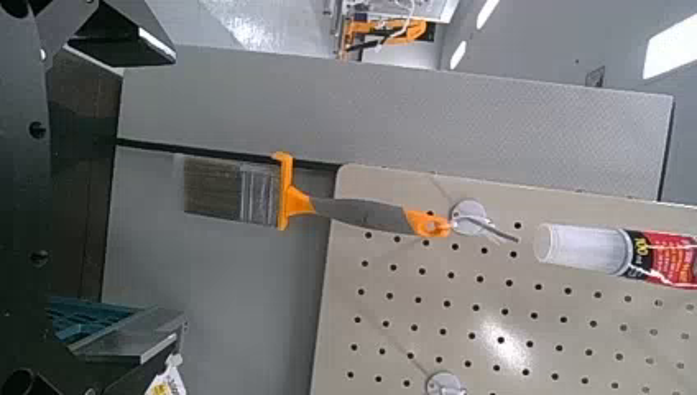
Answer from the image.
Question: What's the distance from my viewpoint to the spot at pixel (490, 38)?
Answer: 2.792 meters

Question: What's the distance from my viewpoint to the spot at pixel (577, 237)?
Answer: 0.232 meters

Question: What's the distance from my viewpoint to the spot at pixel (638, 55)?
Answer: 1.495 meters

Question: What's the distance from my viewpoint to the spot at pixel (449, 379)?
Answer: 0.356 meters

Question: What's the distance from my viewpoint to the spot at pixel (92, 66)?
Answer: 0.369 meters

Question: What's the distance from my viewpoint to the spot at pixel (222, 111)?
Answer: 0.391 meters

